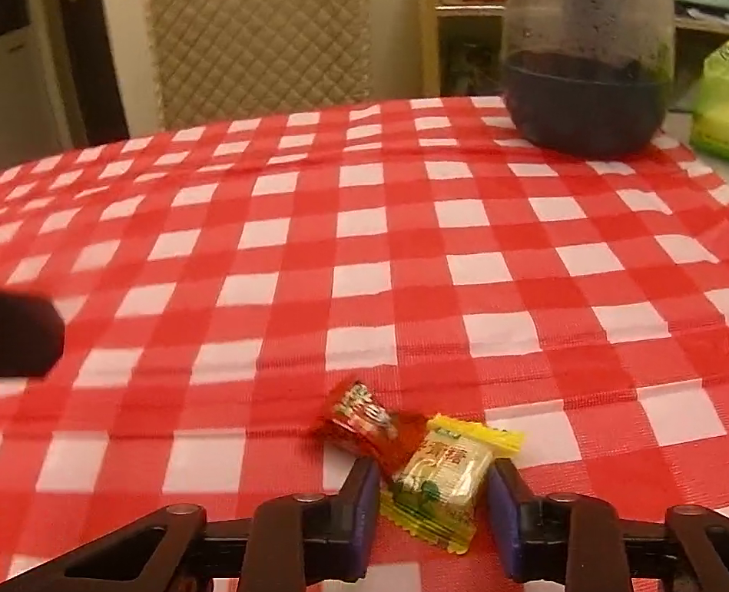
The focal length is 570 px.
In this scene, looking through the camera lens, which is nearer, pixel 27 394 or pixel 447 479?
pixel 447 479

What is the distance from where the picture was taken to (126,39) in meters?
1.233

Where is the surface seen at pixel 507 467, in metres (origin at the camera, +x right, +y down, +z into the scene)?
(0.033, 0.040, 0.128)

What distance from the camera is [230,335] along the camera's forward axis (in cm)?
24.7

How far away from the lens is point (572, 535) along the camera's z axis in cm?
7.9

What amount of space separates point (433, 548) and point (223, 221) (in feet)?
0.814

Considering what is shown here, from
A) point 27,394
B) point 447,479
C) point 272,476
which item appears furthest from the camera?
point 27,394

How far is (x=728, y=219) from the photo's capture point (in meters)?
0.278

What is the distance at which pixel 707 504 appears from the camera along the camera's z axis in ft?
0.482

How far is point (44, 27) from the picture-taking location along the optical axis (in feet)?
8.286

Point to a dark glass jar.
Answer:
(589, 43)

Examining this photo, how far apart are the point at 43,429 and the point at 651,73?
409mm

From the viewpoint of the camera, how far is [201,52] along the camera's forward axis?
102.2 cm

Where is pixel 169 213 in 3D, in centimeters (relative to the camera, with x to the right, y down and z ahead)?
(-13.0, -5.6, 36.4)

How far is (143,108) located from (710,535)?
1.491m

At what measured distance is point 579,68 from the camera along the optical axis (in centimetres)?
34.4

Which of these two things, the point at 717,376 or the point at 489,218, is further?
the point at 489,218

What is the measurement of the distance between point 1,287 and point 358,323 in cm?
24.9
